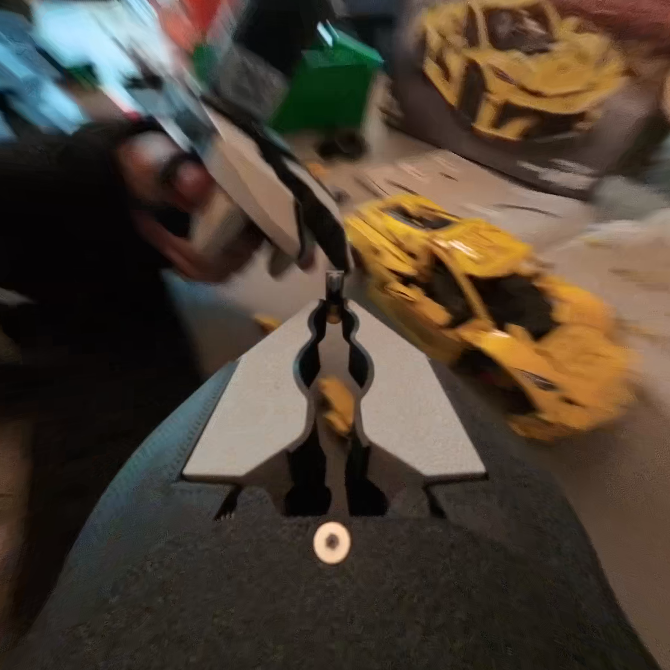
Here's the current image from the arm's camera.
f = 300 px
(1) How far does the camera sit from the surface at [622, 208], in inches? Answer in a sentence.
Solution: That's 16.6 inches.
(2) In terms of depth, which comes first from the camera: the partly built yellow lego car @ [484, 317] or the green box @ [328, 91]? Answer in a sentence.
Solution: The partly built yellow lego car is in front.
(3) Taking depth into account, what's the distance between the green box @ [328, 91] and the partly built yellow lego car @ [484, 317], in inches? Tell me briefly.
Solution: 19.7 inches
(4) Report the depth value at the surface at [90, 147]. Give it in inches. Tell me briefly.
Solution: 8.0 inches from the camera.
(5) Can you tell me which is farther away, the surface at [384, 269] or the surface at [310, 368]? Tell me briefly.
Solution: The surface at [384, 269], by depth.
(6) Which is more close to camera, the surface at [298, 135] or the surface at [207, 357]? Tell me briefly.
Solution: The surface at [207, 357], I think.
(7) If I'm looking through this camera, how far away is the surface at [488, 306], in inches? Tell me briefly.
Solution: 9.0 inches.
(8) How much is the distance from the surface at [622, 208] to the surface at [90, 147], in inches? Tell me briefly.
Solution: Roughly 24.0 inches in a straight line.
